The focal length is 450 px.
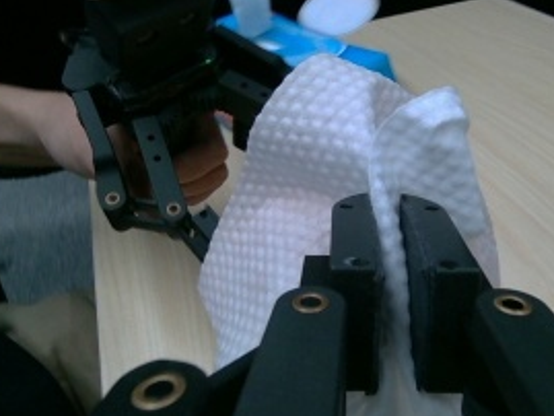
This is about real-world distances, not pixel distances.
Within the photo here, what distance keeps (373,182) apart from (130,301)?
0.234 metres

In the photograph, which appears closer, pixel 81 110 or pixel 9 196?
pixel 81 110

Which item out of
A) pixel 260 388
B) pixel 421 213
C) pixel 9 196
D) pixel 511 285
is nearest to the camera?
pixel 260 388

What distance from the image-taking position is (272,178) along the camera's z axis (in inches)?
5.16

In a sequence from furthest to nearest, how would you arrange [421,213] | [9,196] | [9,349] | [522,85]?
[9,196] > [522,85] > [9,349] > [421,213]

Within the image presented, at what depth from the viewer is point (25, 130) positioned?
0.990 ft

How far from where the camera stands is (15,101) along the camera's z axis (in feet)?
0.991

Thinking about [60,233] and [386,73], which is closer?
[386,73]

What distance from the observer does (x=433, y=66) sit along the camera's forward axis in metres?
0.485

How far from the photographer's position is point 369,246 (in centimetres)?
7.9

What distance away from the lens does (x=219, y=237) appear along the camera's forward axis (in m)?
0.157

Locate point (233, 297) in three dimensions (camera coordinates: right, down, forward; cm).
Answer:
(-1.3, 2.9, 14.9)

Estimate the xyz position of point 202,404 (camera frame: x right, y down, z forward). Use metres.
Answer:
(-0.008, 0.023, 0.055)

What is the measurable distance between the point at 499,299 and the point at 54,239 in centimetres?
150.2

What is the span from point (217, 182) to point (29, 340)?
21.8 cm

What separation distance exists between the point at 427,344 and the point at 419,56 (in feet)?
1.653

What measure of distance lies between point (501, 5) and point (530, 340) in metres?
0.704

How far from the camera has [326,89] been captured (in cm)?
11.7

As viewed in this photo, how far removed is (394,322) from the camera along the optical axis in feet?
0.281

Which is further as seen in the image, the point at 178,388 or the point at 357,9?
the point at 357,9

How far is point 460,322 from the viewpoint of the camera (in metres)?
0.071

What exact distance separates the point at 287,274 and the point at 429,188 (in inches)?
1.80

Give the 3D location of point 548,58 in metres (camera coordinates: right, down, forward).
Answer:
(0.311, -0.171, 0.470)
